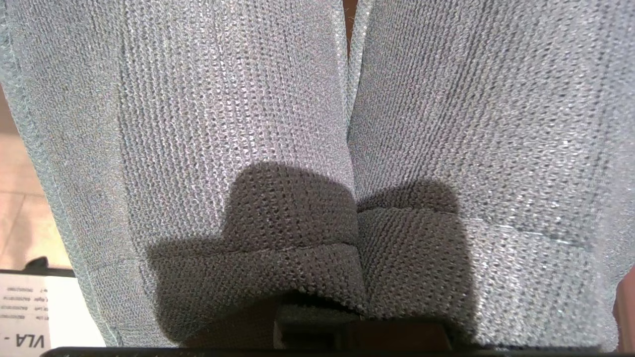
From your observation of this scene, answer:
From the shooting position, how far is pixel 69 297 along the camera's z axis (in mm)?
366

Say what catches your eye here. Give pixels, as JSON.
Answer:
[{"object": "slippers", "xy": [238, 124]}]

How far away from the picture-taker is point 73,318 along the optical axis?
1.185 feet

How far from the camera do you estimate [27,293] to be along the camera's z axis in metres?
0.36

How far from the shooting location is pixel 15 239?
2.017ft

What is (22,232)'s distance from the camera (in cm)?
61.9

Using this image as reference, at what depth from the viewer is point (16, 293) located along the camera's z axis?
0.36 metres
